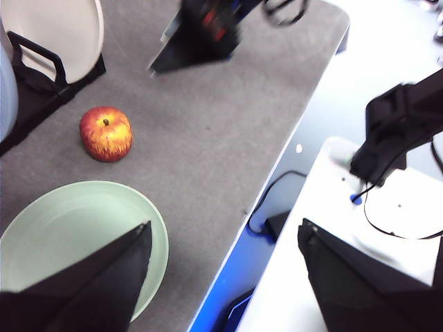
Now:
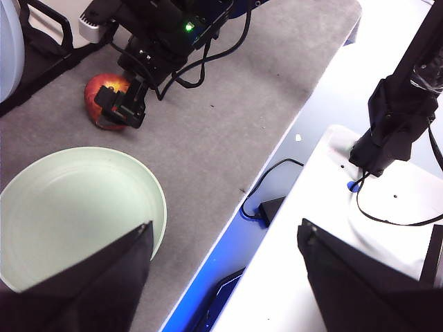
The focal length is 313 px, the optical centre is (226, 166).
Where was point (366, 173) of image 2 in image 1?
[370, 184]
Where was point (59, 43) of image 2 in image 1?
[53, 80]
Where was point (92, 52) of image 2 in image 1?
[86, 85]
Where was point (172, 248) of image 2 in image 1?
[177, 278]
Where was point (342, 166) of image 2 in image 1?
[343, 179]
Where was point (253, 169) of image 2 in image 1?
[254, 189]
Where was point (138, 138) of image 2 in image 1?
[136, 167]
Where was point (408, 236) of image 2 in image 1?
[416, 249]
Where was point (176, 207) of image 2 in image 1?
[179, 235]
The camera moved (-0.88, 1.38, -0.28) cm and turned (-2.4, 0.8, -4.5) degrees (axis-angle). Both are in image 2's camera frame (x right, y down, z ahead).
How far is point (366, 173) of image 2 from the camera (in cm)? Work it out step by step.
Same point in image 1: (370, 184)
Lens distortion: small
Without the rotation = (370, 184) rotated by (2.4, -0.8, 4.5) degrees = (363, 182)
Shift in y = 182 - 173 = 9 px, too small to triangulate
Estimated depth ≈ 50.6 cm
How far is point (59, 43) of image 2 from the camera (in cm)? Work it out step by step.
Same point in image 1: (53, 80)
Lens distortion: small
Without the rotation = (53, 80) rotated by (2.4, -0.8, 4.5) degrees = (53, 51)
Shift in y = 51 - 43 = 8 px, too small to triangulate
Estimated depth ≈ 51.0 cm
